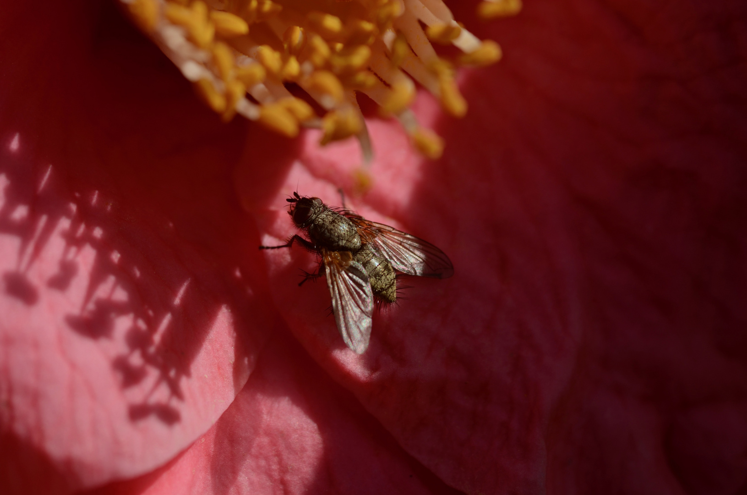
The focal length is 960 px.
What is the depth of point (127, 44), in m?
0.054
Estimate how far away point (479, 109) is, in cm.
5.7
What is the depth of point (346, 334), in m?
0.048
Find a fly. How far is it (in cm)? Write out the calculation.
Position in the image: (359, 261)
Edge pixels: (286, 200), (447, 277)
Size in pixels = sqrt((447 - 286)**2 + (277 - 200)**2) = 178 px
Physical size ~ 1.0 cm
Distance = focal length * physical size / size in pixels = 960 * 1.0 / 178 = 5.4 cm
